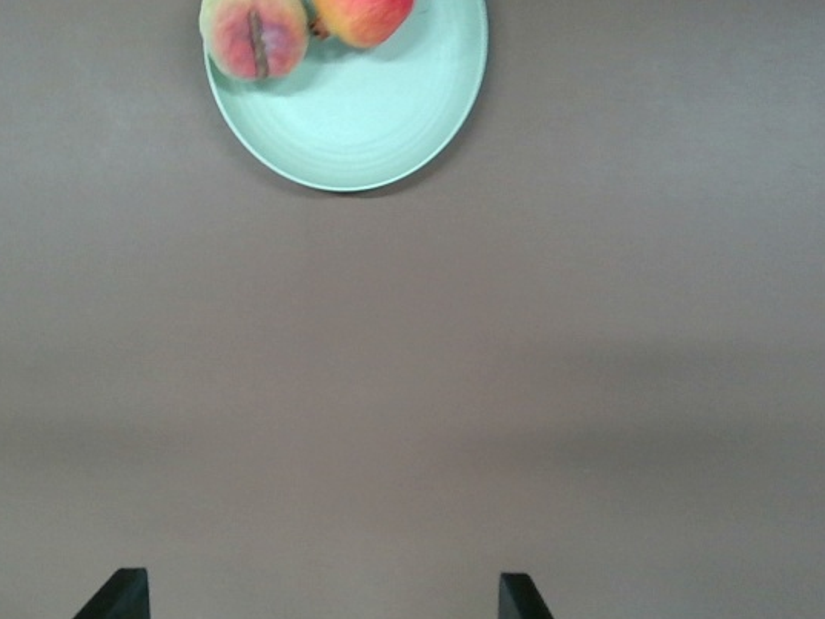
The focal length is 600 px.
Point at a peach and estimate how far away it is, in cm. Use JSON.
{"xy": [257, 37], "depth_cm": 44.0}
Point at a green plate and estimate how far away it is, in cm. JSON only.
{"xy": [355, 120], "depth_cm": 50.3}
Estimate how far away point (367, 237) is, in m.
0.531
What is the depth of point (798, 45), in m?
0.477
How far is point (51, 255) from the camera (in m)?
0.549
